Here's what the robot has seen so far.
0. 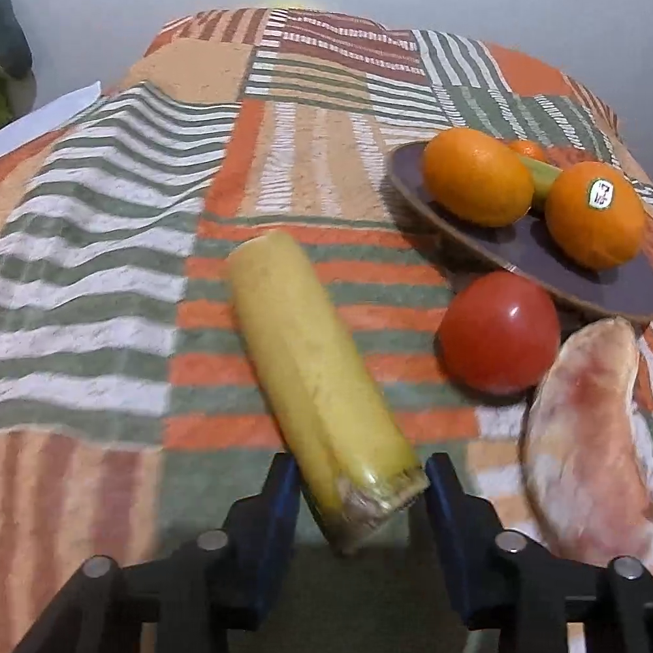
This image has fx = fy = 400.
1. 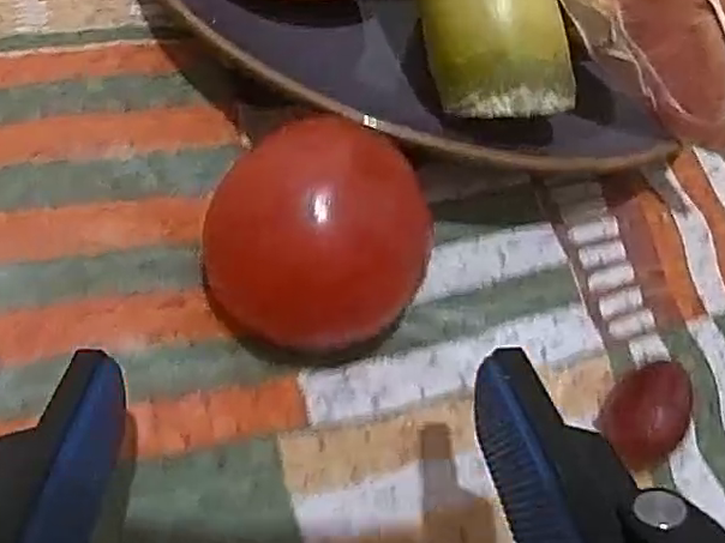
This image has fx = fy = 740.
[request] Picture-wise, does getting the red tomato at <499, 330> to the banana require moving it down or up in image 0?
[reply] Down.
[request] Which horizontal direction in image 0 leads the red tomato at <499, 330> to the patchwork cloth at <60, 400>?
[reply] Left.
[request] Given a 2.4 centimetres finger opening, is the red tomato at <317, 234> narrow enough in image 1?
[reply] No.
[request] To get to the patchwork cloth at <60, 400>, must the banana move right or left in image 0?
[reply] Left.
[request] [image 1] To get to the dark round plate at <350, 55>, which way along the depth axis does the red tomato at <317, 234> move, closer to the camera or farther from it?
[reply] Farther.
